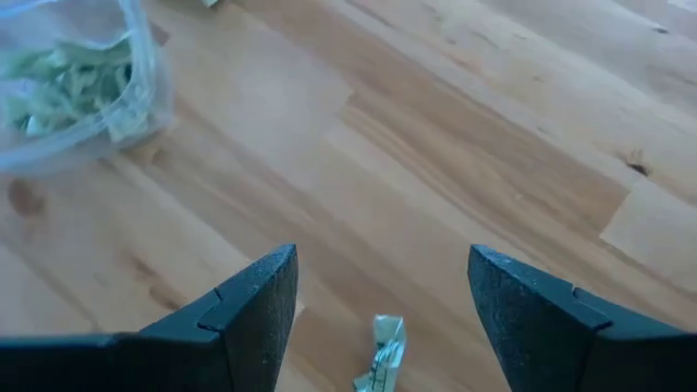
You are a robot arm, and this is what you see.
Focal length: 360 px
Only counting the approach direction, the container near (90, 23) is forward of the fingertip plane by 195 mm.
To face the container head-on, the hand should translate 209 mm left and 85 mm up.
